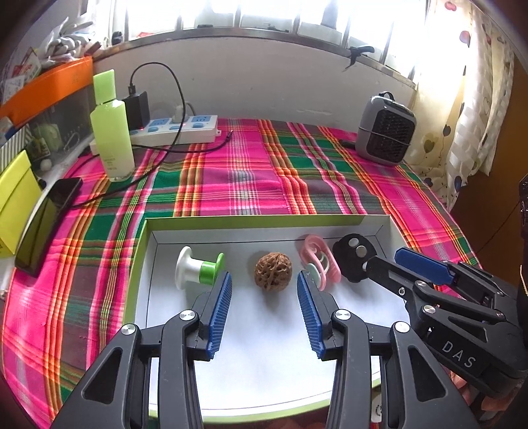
> Tapping the grey fan heater @ (387, 125) on its left edge sends it which way, away from the centre or toward the centre of the image?
away from the centre
> Is it true that the grey fan heater @ (387, 125) is anywhere but the left half of the image?
yes
> Suppose the pale green bottle @ (109, 116) gets flicked horizontally so it leaves the picture as soon as possible. Does it go left or right?
left
> A robot reported the walnut @ (274, 267) as the less distant object compared with the white power strip @ (198, 128). Was that report accurate?
yes
> When carrying the grey fan heater @ (387, 125) past obstacles, does the arm need more clearance than with the walnut @ (274, 267)?
yes
